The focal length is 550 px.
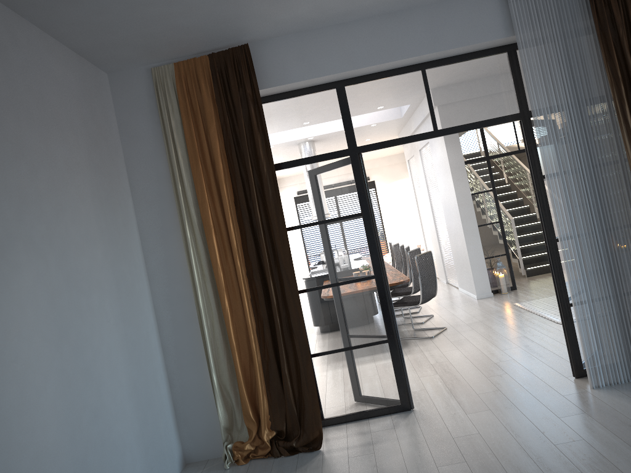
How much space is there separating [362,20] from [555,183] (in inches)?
75.2

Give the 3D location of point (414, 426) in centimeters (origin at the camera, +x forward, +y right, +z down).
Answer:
(402, 73, 150)

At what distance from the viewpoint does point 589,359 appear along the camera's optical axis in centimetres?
407

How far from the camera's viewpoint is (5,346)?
2.35 metres

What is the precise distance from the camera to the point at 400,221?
16.9 m

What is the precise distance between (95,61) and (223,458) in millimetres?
3029

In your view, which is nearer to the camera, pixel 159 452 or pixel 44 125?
pixel 44 125

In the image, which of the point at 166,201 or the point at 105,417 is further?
the point at 166,201

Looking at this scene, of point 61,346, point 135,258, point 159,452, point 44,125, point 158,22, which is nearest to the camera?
point 61,346

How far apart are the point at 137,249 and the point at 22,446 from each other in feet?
6.36

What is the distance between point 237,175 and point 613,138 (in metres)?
2.82

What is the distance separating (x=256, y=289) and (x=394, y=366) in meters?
1.28

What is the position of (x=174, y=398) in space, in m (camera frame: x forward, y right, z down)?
(4.21, -1.08, 1.36)

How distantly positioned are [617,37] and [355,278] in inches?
104

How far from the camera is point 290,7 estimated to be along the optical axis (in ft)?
12.1

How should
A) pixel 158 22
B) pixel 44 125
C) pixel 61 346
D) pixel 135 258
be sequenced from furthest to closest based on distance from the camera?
pixel 135 258, pixel 158 22, pixel 44 125, pixel 61 346

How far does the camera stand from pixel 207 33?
3857 mm

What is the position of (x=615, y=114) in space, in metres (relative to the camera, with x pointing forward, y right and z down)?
(4.06, 2.23, -0.80)

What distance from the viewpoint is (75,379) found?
2867mm

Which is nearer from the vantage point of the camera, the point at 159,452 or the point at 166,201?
the point at 159,452

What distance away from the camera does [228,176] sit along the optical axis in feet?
13.6

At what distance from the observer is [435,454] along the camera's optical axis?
11.5ft

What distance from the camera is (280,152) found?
14.5 feet
